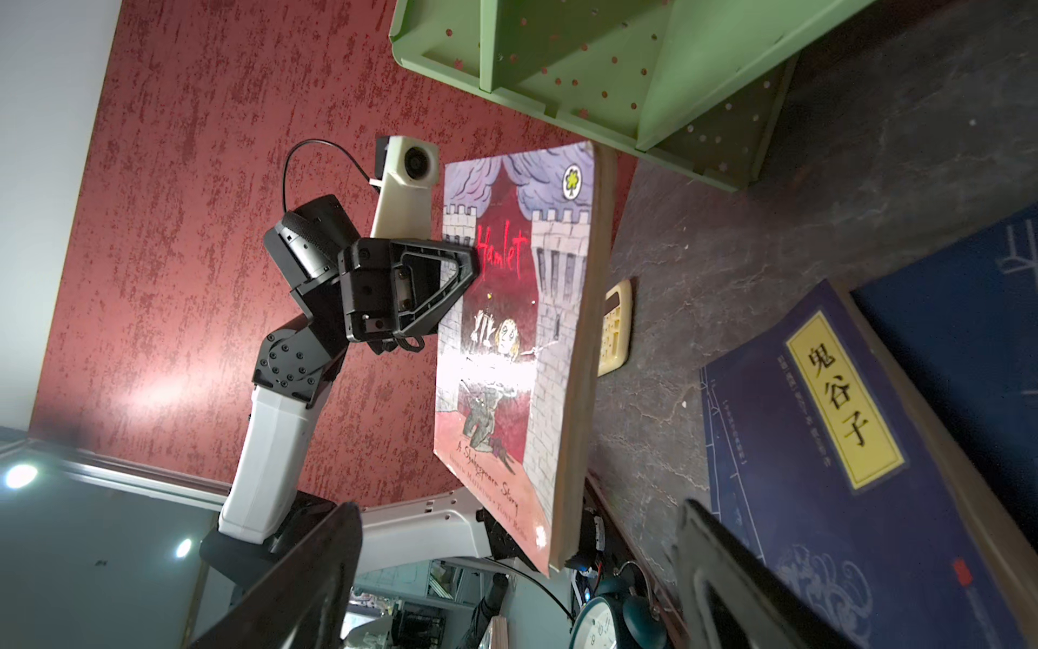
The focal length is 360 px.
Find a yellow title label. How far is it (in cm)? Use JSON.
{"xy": [866, 447], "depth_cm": 17.8}
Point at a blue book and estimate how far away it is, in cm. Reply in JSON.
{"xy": [935, 332], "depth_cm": 17.9}
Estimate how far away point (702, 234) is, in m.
0.420
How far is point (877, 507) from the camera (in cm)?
16.7
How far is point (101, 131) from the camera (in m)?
0.625
